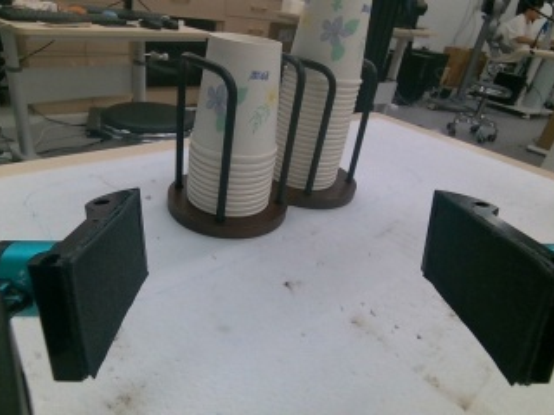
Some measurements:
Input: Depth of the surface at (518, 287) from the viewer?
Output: Somewhere near 7.5 cm.
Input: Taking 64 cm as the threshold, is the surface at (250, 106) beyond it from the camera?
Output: no
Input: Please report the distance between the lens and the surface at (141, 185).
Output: Looks like 34.9 cm.
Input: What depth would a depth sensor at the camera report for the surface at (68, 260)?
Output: 6.4 cm from the camera.
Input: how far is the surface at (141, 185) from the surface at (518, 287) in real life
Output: Around 32.7 cm.
